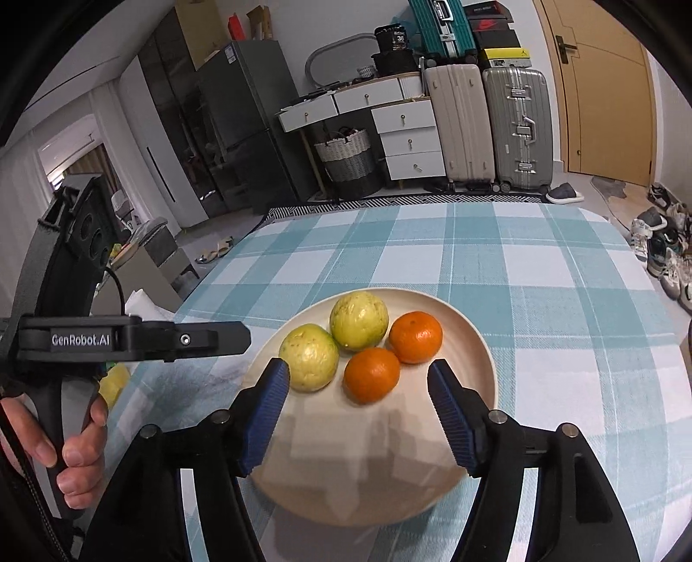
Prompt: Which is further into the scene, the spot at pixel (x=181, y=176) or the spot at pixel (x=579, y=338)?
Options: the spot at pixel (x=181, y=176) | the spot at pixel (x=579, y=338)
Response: the spot at pixel (x=181, y=176)

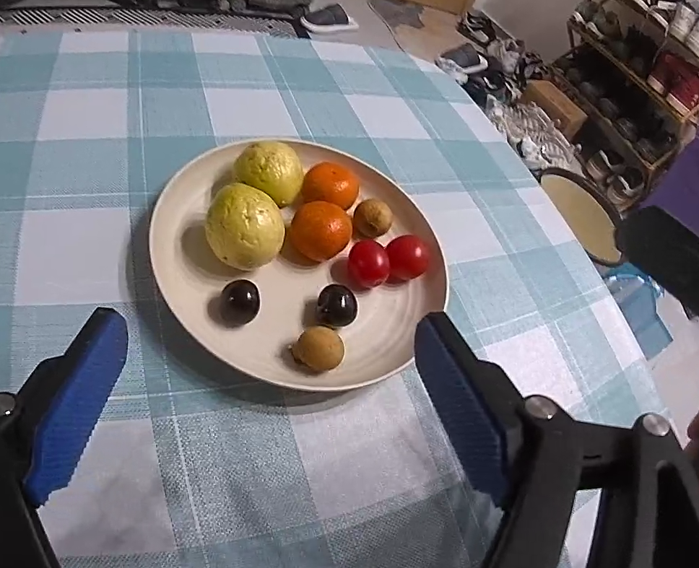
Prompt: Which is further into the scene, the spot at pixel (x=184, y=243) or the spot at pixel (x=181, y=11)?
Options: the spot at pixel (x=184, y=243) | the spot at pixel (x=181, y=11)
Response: the spot at pixel (x=181, y=11)

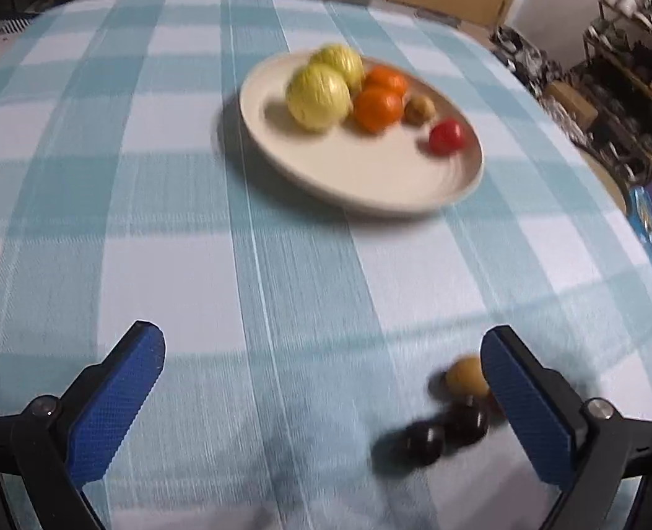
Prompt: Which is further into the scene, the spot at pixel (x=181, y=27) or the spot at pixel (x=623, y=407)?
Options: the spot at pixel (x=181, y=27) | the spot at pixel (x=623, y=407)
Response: the spot at pixel (x=181, y=27)

